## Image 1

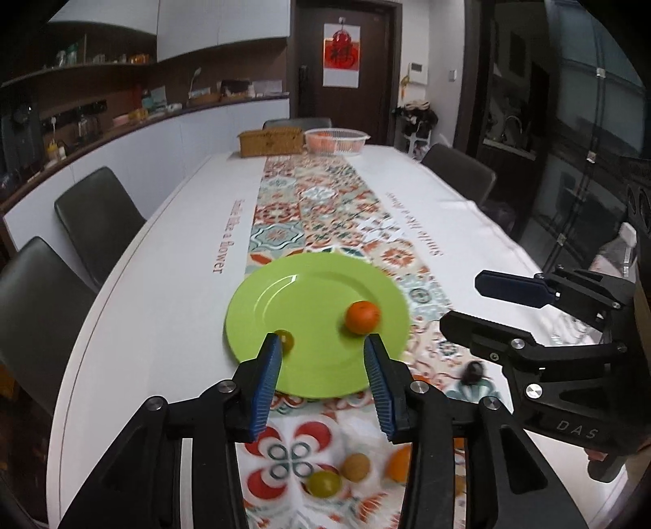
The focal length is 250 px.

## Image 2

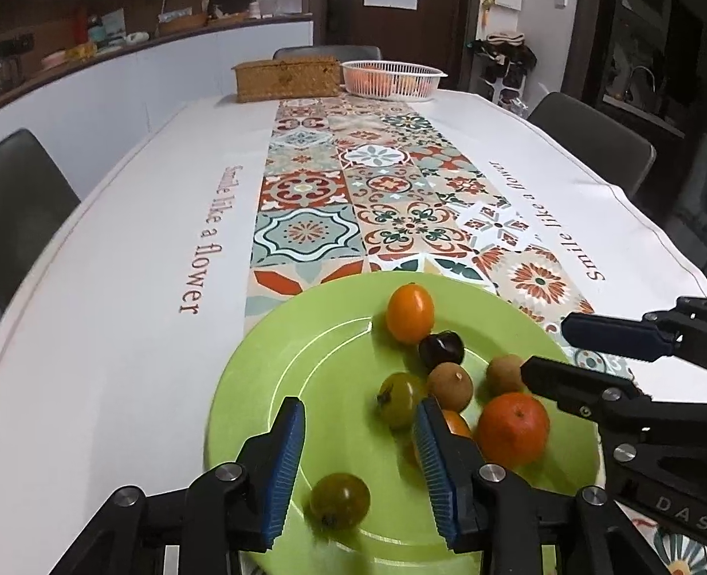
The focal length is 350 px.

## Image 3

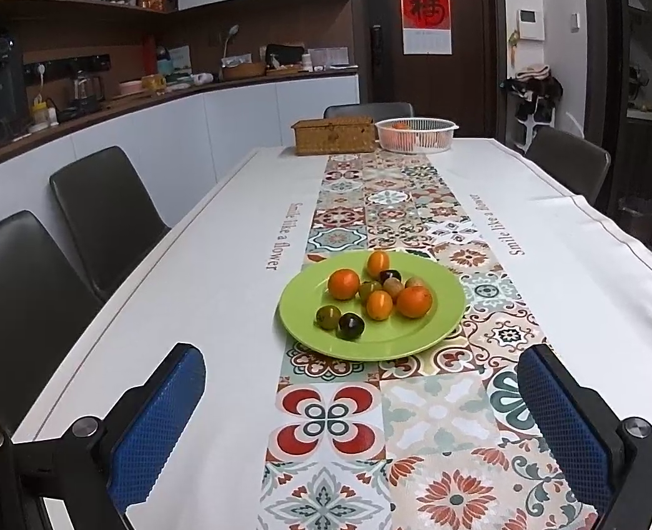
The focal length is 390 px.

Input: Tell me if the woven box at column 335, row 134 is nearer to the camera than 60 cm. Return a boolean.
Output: False
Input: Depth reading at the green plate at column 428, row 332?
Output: The camera is separated from the green plate at column 428, row 332 by 39.4 cm.
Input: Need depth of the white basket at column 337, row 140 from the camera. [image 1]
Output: The camera's distance to the white basket at column 337, row 140 comes out to 86.6 cm.
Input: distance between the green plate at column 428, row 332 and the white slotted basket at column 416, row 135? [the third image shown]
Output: Between the green plate at column 428, row 332 and the white slotted basket at column 416, row 135, the distance is 83.4 cm.
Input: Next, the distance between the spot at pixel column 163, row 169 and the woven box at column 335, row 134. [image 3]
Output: The real-world distance between the spot at pixel column 163, row 169 and the woven box at column 335, row 134 is approximately 85.7 cm.
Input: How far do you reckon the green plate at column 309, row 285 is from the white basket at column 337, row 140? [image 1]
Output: The vector from the green plate at column 309, row 285 to the white basket at column 337, row 140 has a length of 75.1 cm.
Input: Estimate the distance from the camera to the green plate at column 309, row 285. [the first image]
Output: The range from the camera to the green plate at column 309, row 285 is 34.6 cm.
